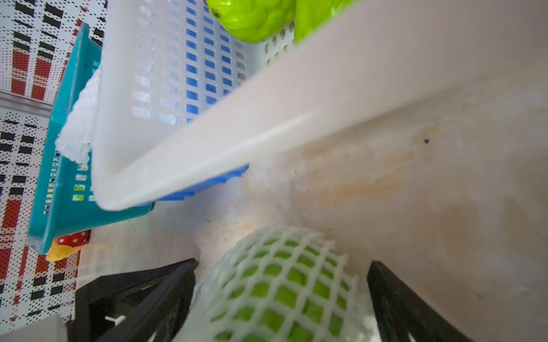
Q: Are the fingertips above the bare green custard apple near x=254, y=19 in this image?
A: No.
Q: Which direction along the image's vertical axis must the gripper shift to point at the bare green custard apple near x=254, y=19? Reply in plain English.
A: In image space, the end effector points at the bare green custard apple near x=254, y=19 after moving up.
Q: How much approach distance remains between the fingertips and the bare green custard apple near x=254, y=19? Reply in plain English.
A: Depth-wise, along the approach, the bare green custard apple near x=254, y=19 lies in front of the fingers by 9.2 centimeters.
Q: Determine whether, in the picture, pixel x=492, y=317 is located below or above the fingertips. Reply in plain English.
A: In the picture, pixel x=492, y=317 is below the fingertips.
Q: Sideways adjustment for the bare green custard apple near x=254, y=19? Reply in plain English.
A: The sideways correction needed to align the end effector with the bare green custard apple near x=254, y=19 is 1.6 centimeters to the left.
